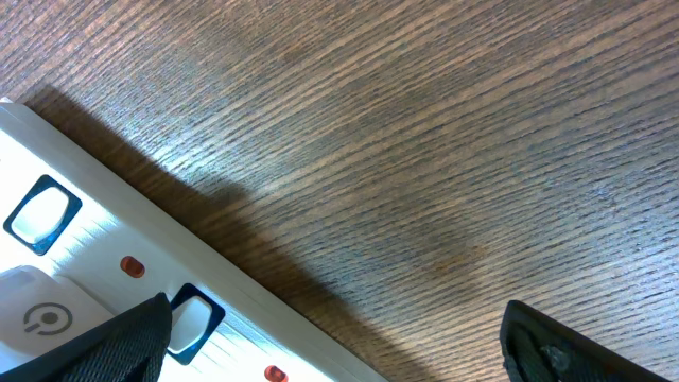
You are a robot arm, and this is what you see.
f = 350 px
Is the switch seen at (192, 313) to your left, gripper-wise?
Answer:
yes
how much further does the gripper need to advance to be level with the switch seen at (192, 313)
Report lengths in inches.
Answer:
0.2 inches
